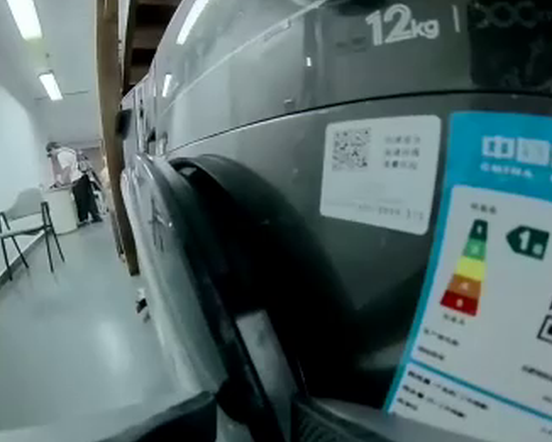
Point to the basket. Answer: The camera can't see the basket from here.
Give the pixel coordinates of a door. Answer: (215,287)
